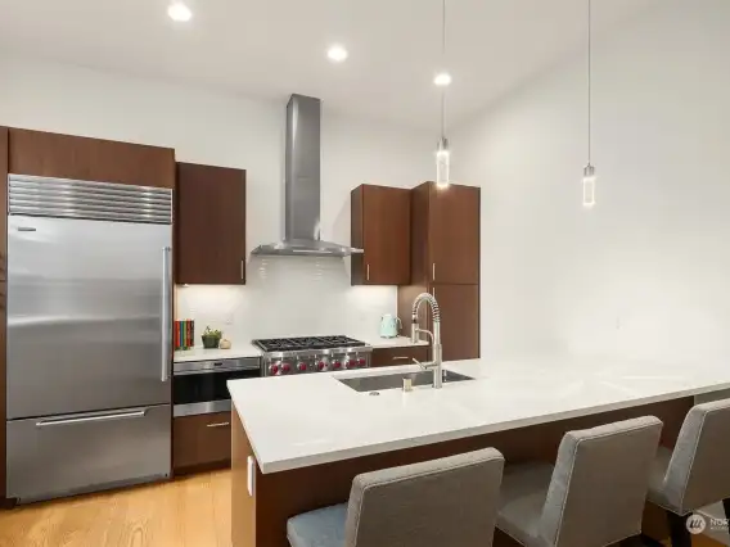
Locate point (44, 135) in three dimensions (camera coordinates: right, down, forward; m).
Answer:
(-2.11, -0.91, 2.77)

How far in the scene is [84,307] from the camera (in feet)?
9.28

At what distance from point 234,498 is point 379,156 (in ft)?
11.5

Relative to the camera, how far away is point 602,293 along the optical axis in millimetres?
2922

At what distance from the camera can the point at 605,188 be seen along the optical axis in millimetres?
2908

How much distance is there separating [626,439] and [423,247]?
276 cm

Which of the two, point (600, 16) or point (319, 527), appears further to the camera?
point (600, 16)

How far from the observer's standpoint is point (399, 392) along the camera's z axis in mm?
1922

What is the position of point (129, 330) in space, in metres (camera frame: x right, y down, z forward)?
(-1.65, 0.40, 2.94)

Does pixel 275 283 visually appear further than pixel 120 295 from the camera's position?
Yes

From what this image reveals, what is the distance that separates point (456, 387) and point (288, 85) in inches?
116

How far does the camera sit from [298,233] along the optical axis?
3809 mm

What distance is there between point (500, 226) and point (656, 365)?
179 centimetres

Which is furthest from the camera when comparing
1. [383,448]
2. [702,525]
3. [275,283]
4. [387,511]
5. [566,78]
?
[275,283]

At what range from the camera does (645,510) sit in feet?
7.22

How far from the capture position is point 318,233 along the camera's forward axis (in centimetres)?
390

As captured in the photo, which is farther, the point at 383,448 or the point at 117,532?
the point at 117,532

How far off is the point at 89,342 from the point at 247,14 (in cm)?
240

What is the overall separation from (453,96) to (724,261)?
2522mm

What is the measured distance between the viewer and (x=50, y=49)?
10.1 feet

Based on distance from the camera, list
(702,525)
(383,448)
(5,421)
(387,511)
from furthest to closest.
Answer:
(5,421) > (702,525) > (383,448) > (387,511)

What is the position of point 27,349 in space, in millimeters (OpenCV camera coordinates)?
(-2176, 494, 2712)

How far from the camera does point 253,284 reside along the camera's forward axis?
389 cm
